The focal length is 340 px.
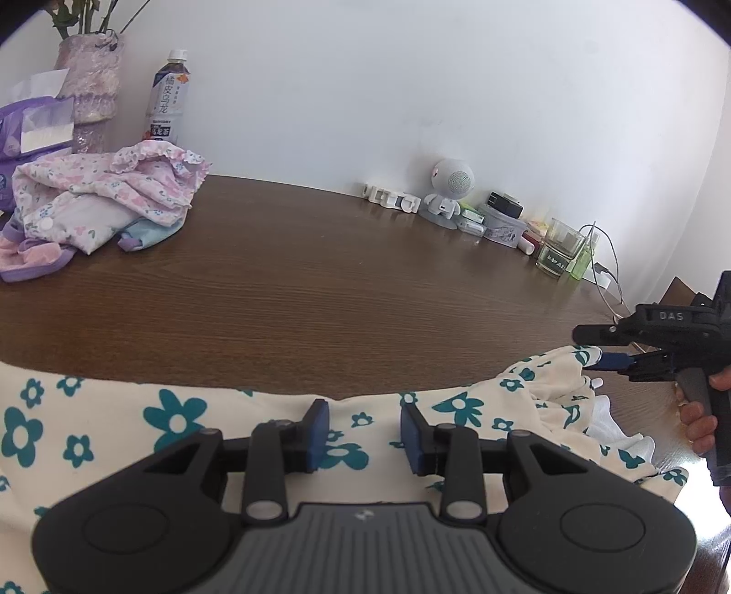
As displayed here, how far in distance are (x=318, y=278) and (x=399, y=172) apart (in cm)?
41.6

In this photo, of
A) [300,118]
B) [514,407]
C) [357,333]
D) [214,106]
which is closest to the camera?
[514,407]

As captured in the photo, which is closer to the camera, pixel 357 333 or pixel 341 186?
pixel 357 333

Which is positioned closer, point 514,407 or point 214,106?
point 514,407

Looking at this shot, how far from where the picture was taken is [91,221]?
219 millimetres

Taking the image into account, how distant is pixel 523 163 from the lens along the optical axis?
2.128 ft

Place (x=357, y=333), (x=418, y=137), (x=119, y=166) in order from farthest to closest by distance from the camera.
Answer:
(x=418, y=137) → (x=119, y=166) → (x=357, y=333)

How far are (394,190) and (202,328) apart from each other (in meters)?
0.531

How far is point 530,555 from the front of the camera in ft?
0.142

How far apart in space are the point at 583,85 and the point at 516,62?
0.225 meters

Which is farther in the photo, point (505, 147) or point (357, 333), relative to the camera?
point (505, 147)

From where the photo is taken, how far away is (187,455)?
0.078 meters

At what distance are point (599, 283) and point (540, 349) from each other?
2.147 feet

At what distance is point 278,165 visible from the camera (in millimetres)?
533

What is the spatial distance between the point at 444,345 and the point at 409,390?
0.074 metres

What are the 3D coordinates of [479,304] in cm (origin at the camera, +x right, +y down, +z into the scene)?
(12.7, -2.9, 36.4)

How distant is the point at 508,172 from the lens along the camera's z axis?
25.82 inches

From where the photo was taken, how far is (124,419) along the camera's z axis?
0.362 ft

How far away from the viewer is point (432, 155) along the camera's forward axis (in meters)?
0.597

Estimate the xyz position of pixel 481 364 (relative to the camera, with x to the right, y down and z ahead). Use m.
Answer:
(0.095, 0.027, 0.266)

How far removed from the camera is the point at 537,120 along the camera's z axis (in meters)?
0.585

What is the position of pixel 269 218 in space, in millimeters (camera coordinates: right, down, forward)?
(-116, -136, 385)

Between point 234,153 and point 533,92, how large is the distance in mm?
634
